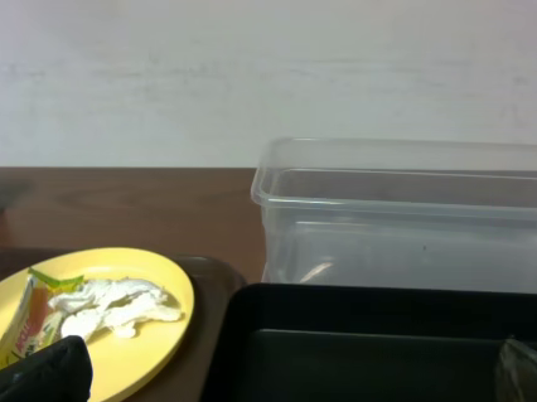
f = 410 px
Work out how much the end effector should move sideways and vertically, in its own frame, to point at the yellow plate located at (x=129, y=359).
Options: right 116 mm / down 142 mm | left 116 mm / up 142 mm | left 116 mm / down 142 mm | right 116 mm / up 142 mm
left 116 mm / down 142 mm

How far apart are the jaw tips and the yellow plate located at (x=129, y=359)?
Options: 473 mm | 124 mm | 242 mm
242 mm

